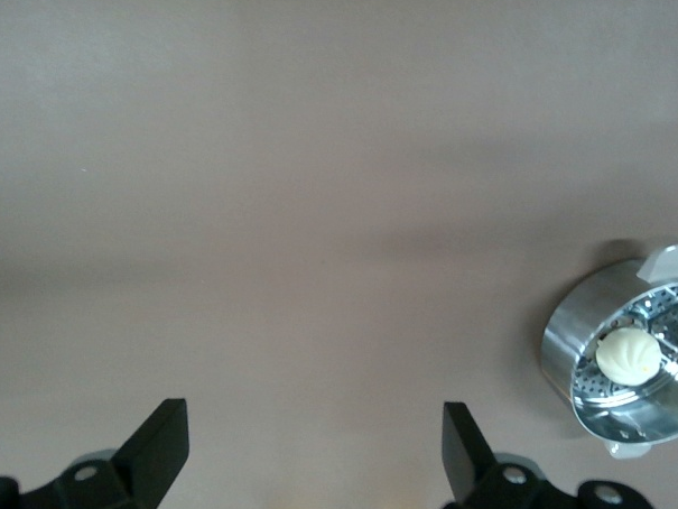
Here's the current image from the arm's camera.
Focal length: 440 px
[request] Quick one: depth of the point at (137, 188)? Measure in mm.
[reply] Estimated at 479 millimeters.
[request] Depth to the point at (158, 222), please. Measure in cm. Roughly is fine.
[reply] Estimated at 49 centimeters.
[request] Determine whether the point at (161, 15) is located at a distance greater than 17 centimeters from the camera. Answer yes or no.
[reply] Yes.
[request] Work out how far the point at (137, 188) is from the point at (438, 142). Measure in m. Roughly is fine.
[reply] approx 0.34 meters
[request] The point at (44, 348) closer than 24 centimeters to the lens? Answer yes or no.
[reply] No.
